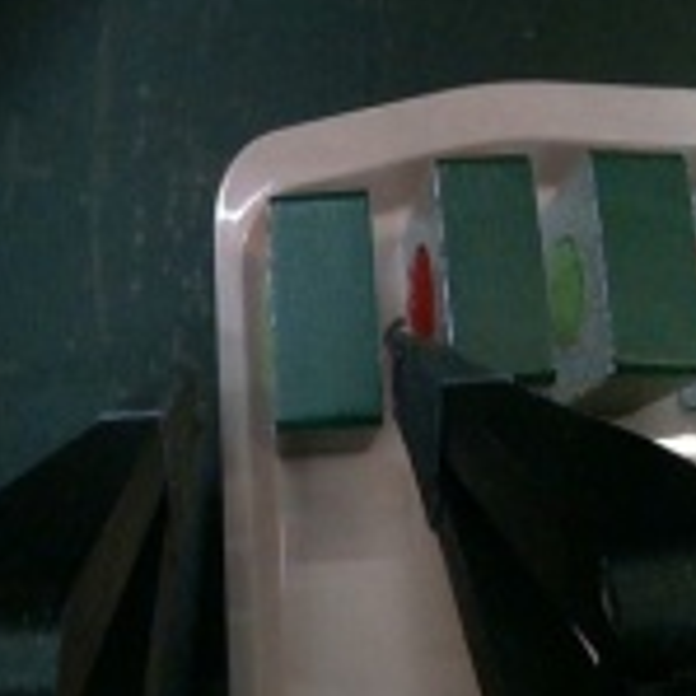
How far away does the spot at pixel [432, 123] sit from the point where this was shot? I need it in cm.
18.2 centimetres
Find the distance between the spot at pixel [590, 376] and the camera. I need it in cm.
15.4 centimetres
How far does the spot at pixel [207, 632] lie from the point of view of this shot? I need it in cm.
16.9 centimetres
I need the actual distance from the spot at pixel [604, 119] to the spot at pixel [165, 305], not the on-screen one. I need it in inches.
4.6 inches
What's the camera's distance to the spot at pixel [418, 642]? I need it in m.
0.172 metres
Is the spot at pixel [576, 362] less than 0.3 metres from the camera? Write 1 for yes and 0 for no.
1
